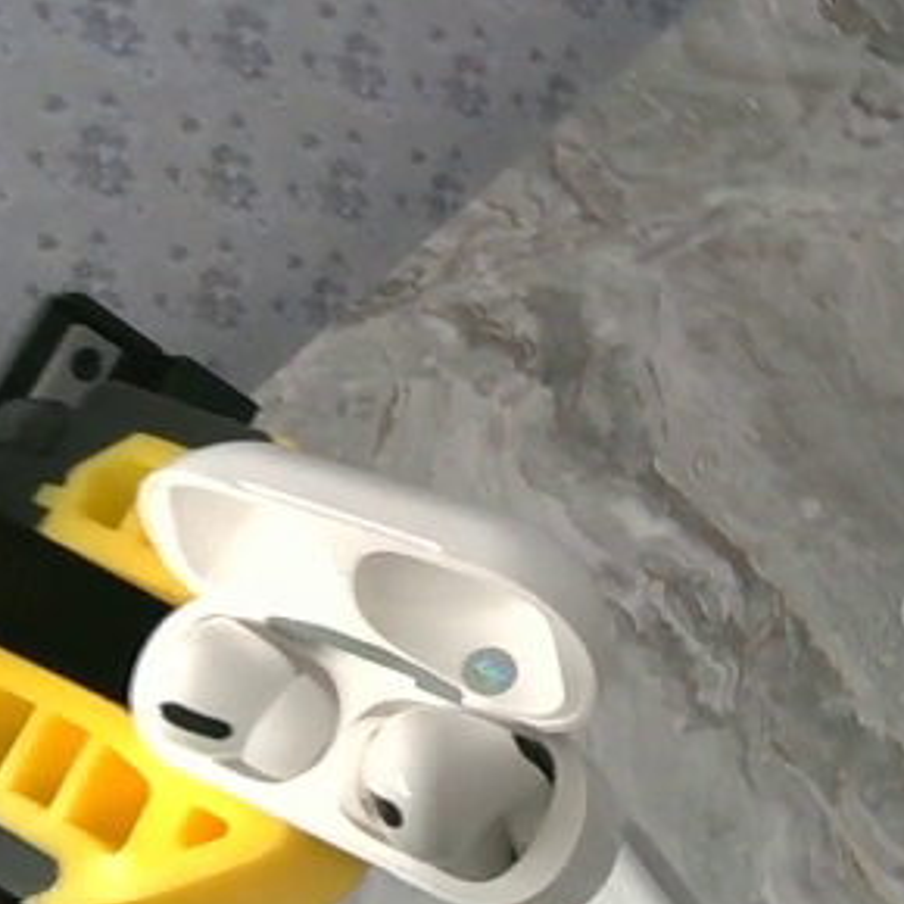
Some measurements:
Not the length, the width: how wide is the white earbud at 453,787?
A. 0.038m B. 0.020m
B
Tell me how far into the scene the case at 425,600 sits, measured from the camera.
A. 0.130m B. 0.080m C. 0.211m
A
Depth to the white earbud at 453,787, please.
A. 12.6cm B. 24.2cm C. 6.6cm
A
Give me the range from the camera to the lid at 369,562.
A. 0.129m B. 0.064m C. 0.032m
A
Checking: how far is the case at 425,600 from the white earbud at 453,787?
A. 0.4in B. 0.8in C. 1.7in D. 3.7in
B
